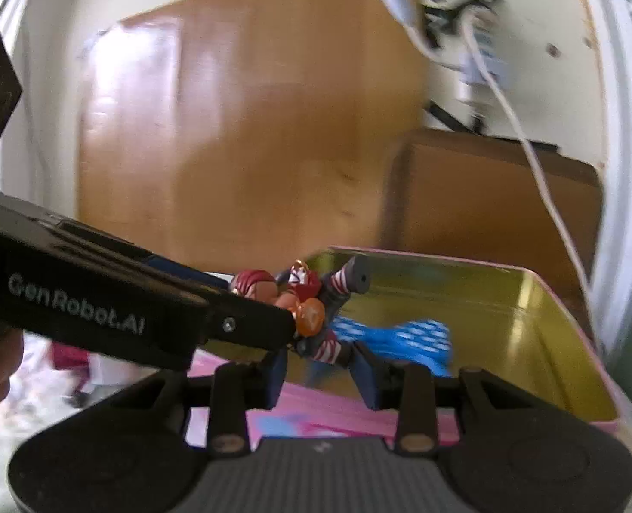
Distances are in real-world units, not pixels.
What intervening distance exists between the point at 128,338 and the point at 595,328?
0.56 meters

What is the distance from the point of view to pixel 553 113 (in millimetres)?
365

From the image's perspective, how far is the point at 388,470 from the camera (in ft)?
0.15

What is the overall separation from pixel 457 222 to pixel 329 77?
0.929ft

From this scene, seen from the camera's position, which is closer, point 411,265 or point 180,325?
point 180,325

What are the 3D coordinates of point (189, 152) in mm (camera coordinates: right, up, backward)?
(-219, 183, -508)

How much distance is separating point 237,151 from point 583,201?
55.7cm

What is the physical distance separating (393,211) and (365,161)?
8.5 cm

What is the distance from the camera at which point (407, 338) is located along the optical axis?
12.19 inches

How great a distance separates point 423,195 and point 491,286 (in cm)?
16.0

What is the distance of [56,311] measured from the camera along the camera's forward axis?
0.05 metres

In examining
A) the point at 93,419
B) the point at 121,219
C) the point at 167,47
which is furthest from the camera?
the point at 121,219

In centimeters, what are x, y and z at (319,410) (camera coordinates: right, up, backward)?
(0.2, -8.7, -16.7)

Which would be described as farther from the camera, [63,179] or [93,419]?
[63,179]

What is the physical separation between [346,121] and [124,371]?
0.42 meters

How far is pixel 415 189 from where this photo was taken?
17.02 inches

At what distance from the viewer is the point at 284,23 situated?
16.25 inches

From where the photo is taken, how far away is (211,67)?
457mm

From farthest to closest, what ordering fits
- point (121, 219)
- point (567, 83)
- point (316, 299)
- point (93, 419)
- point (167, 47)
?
1. point (121, 219)
2. point (167, 47)
3. point (567, 83)
4. point (316, 299)
5. point (93, 419)

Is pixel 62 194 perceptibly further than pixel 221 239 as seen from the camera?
Yes

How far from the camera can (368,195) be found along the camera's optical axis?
0.47m

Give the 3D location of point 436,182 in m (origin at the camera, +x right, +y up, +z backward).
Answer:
(0.167, 0.105, -0.420)

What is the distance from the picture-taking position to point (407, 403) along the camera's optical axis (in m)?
0.07
